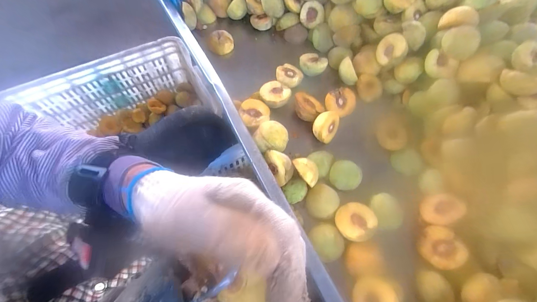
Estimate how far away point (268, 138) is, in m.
0.411
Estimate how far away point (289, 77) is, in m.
0.509
